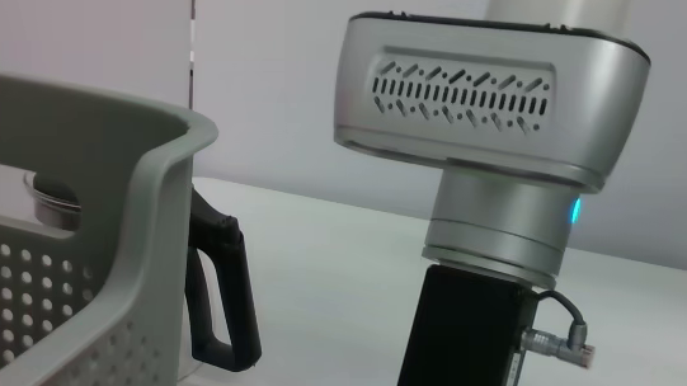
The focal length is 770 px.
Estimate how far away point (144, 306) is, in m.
0.250
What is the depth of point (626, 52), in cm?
23.2
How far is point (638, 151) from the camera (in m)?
0.771
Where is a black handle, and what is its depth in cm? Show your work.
Pixel: (216, 235)
Endpoints: (210, 205), (228, 369)
Size in the image = √((228 - 210)² + (369 - 205)²) = 165 px
Actual size ≈ 9.7 cm
Depth = focal length · actual size / size in the image = 770 · 9.7 / 165 = 45.3 cm
